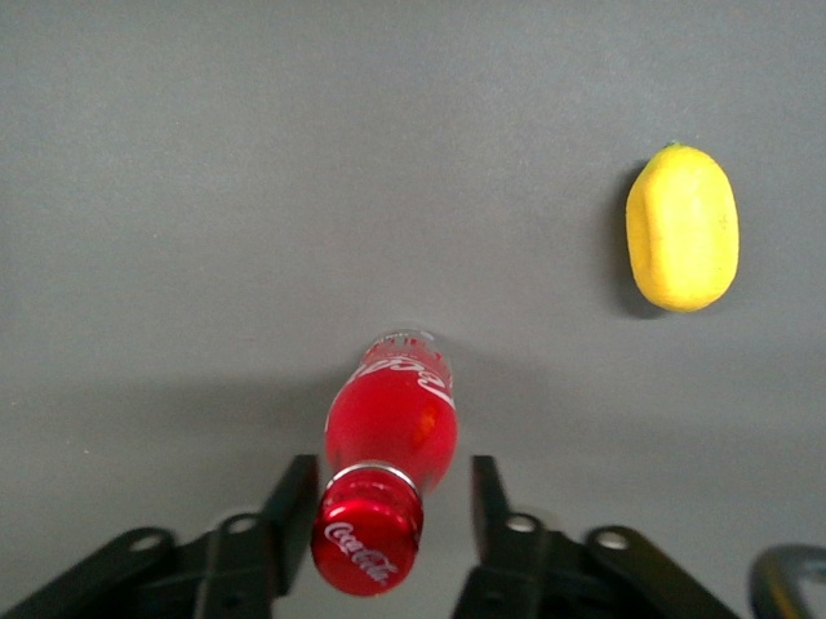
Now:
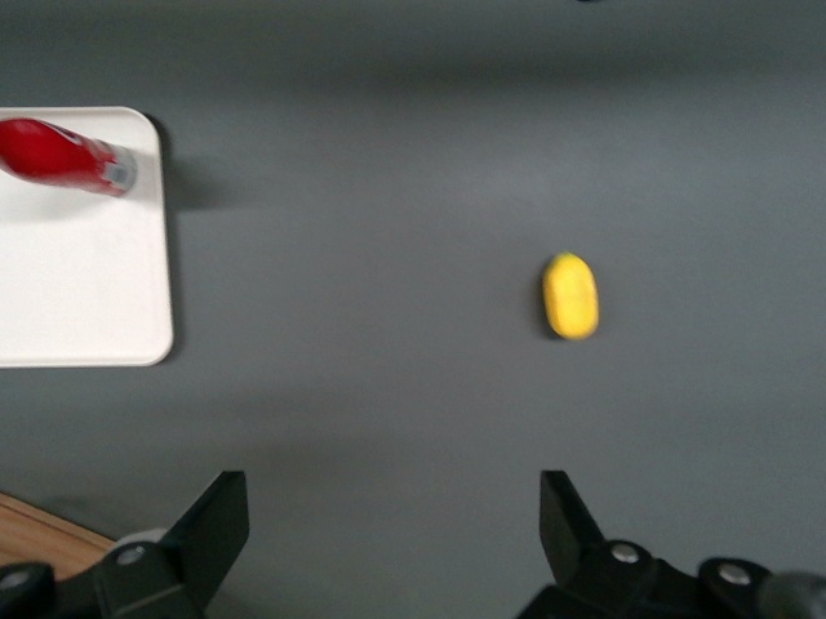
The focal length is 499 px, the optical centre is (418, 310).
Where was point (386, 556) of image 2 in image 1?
out of view
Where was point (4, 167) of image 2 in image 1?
out of view
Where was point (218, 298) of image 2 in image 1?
[34, 233]
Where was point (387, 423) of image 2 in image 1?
hidden
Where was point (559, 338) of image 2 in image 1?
[653, 311]
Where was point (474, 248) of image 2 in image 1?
[496, 142]
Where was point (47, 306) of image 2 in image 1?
out of view
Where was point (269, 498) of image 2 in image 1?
hidden
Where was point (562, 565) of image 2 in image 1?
on the gripper
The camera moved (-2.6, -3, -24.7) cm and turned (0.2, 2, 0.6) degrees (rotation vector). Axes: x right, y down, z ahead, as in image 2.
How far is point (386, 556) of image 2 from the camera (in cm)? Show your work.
Match in image 1: out of view, so can't triangulate
Depth by eye ≈ 57.5 cm
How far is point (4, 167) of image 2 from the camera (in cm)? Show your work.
Match in image 1: out of view, so can't triangulate
Depth by eye ≈ 39.0 cm
